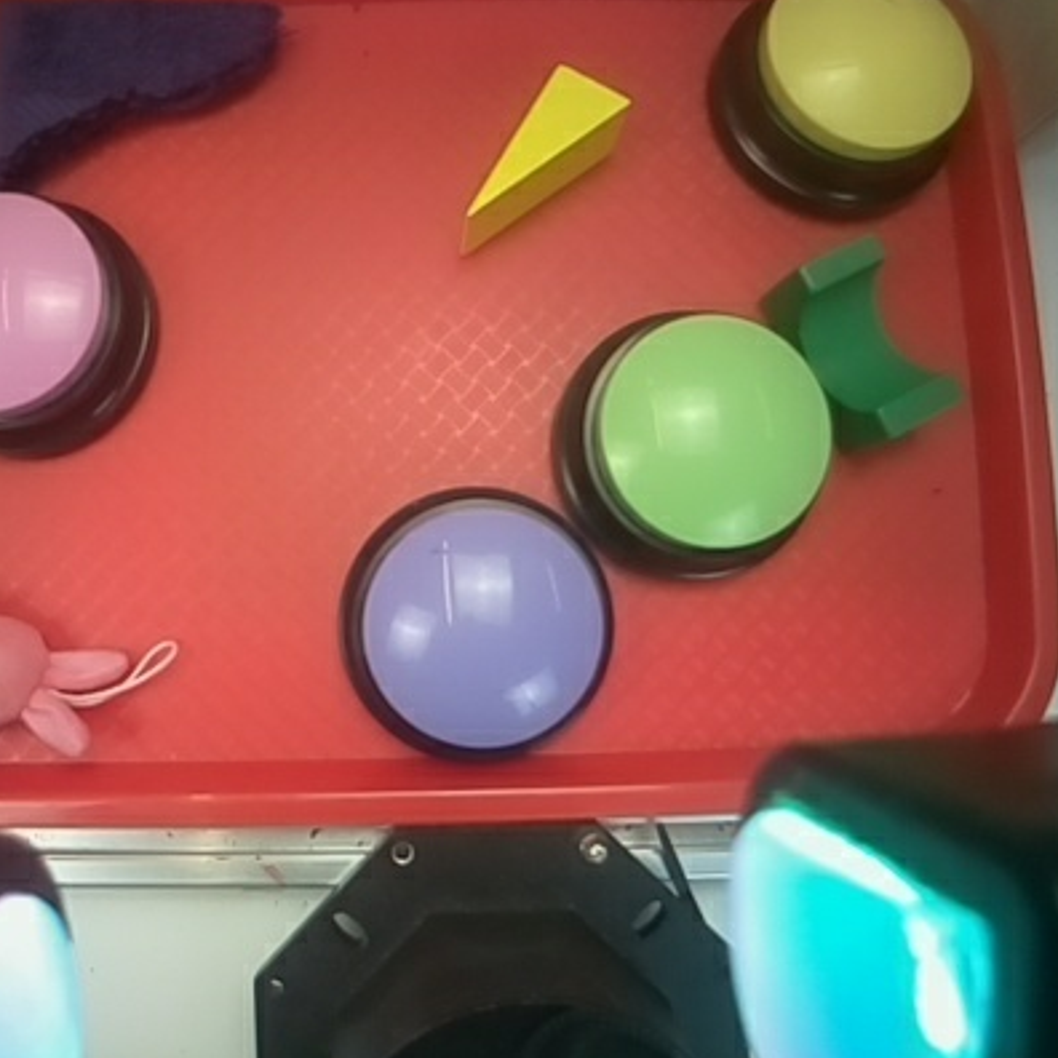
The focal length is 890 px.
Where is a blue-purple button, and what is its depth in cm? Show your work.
Location: (479, 621)
Edge pixels: (340, 623), (610, 623)
Span in pixels = 610 − 340 = 270 px
True span ≈ 8.1 cm
Distance from the camera = focal length × true span ÷ span in pixels = 890 × 8.1 ÷ 270 = 26.7 cm
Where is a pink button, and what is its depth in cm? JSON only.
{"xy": [9, 313], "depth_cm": 26.5}
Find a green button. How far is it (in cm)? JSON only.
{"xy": [706, 439], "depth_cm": 26.4}
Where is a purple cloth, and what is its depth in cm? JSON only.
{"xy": [97, 73], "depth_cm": 29.3}
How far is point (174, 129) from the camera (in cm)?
30.3
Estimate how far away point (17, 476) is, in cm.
29.3
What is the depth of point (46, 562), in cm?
29.1
